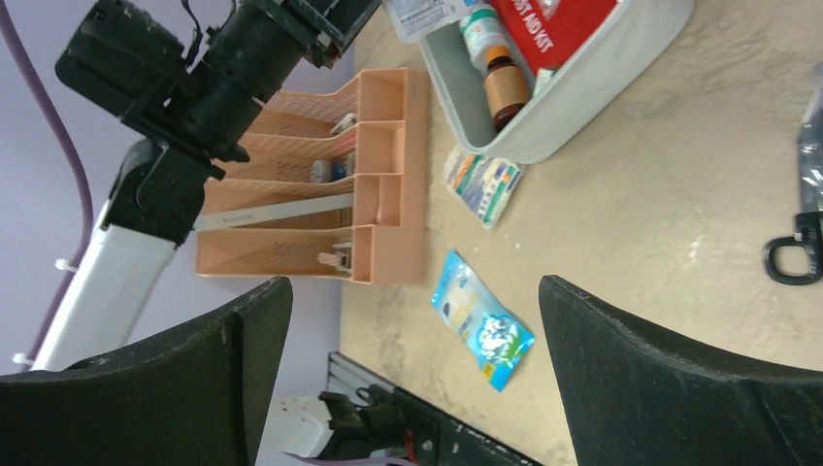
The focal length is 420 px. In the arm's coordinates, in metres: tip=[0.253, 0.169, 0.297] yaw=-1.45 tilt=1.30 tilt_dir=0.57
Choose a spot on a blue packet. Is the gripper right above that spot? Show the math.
Blue packet: at (489, 329)
Where the gripper would land: (747, 293)
Error right in the image ≈ -0.255 m
Error up in the image ≈ -0.036 m
Image right, in the arm's axes = (cos(yaw), sin(yaw)) = (cos(-1.45), sin(-1.45)) = (0.121, -0.993)
Image up, in the arm's axes = (-sin(yaw), cos(yaw)) = (0.993, 0.121)
Move = error right * image right + error up * image up = -0.255 * (0.121, -0.993) + (-0.036) * (0.993, 0.121) = (-0.067, 0.249) m
Goal = tip + move = (0.253, 0.169) + (-0.067, 0.249) = (0.186, 0.418) m
Length of the move = sqrt((-0.067)^2 + 0.249^2) = 0.258 m
Lined up (within 0.02 m)? 0.258 >= 0.02, so no
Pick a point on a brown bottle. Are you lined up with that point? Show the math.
Brown bottle: at (507, 92)
Where the gripper would land: (747, 293)
Error right in the image ≈ -0.172 m
Error up in the image ≈ 0.214 m
Image right, in the arm's axes = (cos(yaw), sin(yaw)) = (cos(-1.45), sin(-1.45)) = (0.121, -0.993)
Image up, in the arm's axes = (-sin(yaw), cos(yaw)) = (0.993, 0.121)
Move = error right * image right + error up * image up = -0.172 * (0.121, -0.993) + 0.214 * (0.993, 0.121) = (0.192, 0.197) m
Goal = tip + move = (0.253, 0.169) + (0.192, 0.197) = (0.445, 0.366) m
Length of the move = sqrt(0.192^2 + 0.197^2) = 0.275 m
Lined up (within 0.02 m)? 0.275 >= 0.02, so no
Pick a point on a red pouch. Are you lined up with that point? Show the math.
Red pouch: at (549, 38)
Where the gripper would land: (747, 293)
Error right in the image ≈ -0.130 m
Error up in the image ≈ 0.263 m
Image right, in the arm's axes = (cos(yaw), sin(yaw)) = (cos(-1.45), sin(-1.45)) = (0.121, -0.993)
Image up, in the arm's axes = (-sin(yaw), cos(yaw)) = (0.993, 0.121)
Move = error right * image right + error up * image up = -0.130 * (0.121, -0.993) + 0.263 * (0.993, 0.121) = (0.245, 0.161) m
Goal = tip + move = (0.253, 0.169) + (0.245, 0.161) = (0.498, 0.330) m
Length of the move = sqrt(0.245^2 + 0.161^2) = 0.293 m
Lined up (within 0.02 m)? 0.293 >= 0.02, so no
